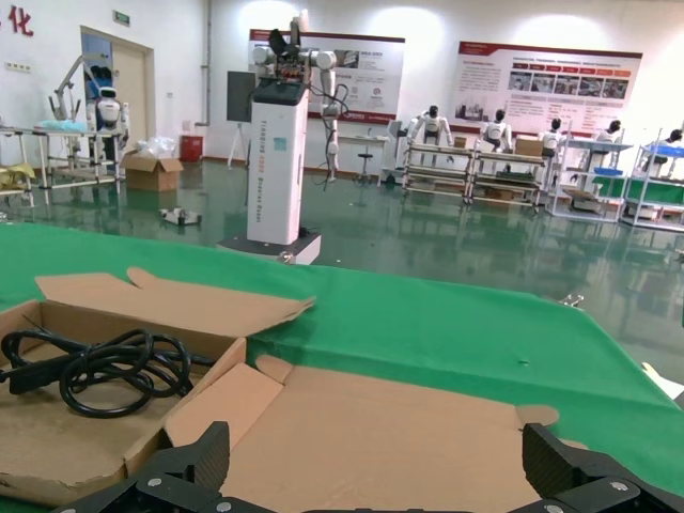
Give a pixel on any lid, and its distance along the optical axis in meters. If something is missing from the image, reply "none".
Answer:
(406, 429), 0.38 m
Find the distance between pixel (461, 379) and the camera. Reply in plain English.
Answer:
The depth is 0.49 m.
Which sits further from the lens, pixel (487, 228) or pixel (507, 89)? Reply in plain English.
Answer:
It's pixel (507, 89).
